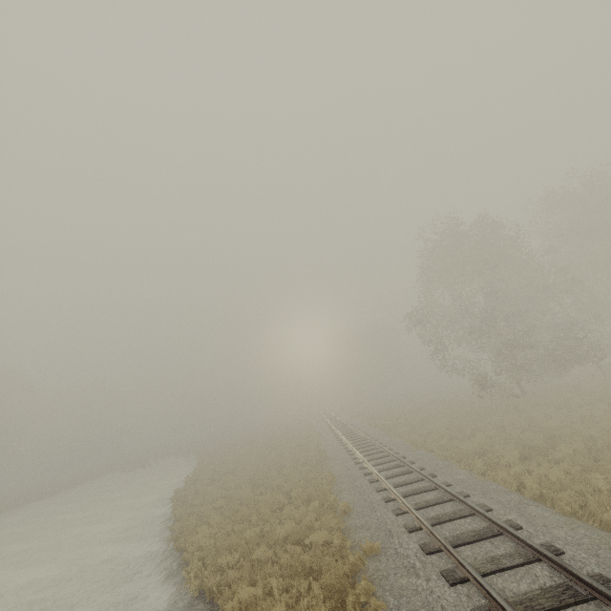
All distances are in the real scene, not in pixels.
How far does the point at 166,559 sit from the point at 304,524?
5949 millimetres

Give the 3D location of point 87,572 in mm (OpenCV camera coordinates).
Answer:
(-9406, 11505, 13172)

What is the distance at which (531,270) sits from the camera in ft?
89.6

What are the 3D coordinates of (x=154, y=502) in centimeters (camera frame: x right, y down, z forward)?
(-1111, 1447, 2242)

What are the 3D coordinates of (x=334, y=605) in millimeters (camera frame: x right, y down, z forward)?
(675, 6956, 7078)

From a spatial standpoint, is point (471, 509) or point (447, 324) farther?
point (447, 324)

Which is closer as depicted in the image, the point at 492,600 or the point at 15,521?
the point at 492,600

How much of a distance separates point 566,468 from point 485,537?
641 cm

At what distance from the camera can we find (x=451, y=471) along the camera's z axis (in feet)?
42.3

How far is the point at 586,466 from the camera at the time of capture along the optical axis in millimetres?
10898

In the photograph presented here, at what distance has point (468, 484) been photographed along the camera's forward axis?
11156mm

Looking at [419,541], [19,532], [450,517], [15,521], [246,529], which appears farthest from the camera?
[15,521]

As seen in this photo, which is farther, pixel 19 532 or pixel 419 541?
pixel 19 532

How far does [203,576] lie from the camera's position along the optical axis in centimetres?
998

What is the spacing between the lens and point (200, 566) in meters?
10.3

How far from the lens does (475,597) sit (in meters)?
5.70

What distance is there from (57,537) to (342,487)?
2036 cm

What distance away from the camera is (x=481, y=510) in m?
8.31

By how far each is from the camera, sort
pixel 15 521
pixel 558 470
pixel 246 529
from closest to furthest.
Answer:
1. pixel 558 470
2. pixel 246 529
3. pixel 15 521

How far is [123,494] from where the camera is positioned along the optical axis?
29.6 metres
